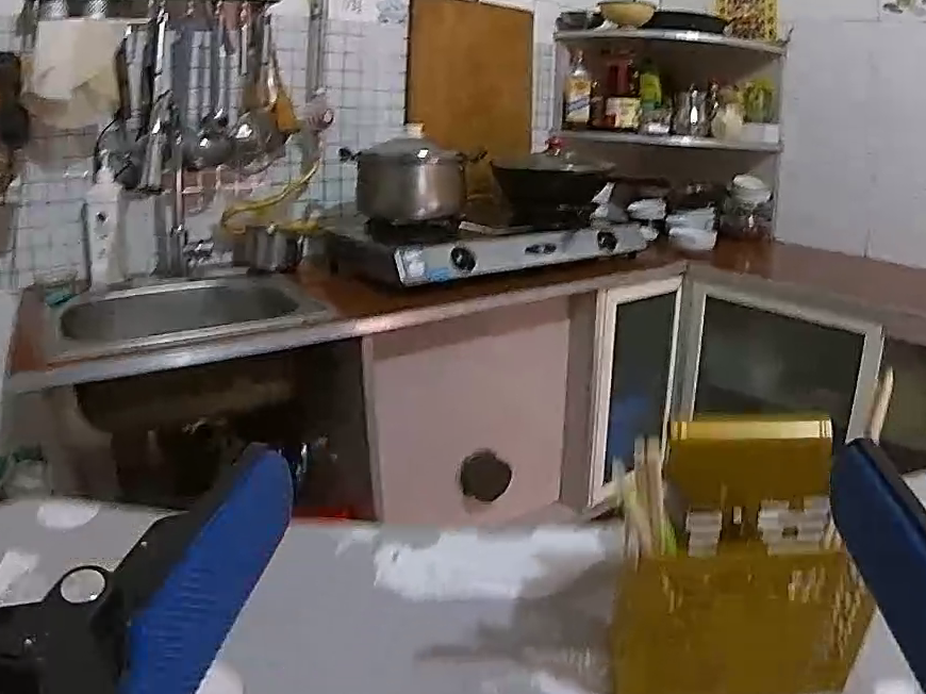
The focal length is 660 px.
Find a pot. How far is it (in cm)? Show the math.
Pixel: (411, 180)
Edge pixels: (355, 194), (467, 160)
Apparent size = sqrt((467 - 355)^2 + (194 - 160)^2) = 117 px
True size: about 25.2 cm
Depth = focal length * true size / apparent size = 660 * 25.2 / 117 = 142.2 cm
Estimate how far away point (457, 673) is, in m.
0.355
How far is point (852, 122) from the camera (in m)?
1.872
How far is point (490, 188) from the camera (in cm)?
182.1
